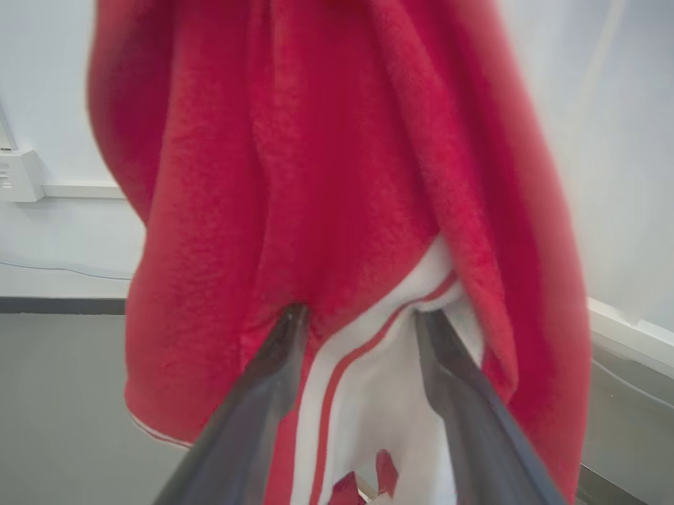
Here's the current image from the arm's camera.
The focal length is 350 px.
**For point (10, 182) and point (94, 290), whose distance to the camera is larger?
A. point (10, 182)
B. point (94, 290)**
B.

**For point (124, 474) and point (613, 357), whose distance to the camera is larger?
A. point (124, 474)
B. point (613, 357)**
B.

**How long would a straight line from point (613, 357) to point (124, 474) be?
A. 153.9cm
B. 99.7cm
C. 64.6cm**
B.

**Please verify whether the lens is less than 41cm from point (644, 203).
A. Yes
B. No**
B.

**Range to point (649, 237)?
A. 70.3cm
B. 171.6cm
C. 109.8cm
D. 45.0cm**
A.

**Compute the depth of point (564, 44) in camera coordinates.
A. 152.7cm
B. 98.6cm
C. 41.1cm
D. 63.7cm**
D.

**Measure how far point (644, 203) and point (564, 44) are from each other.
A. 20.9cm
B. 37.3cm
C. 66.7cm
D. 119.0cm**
B.

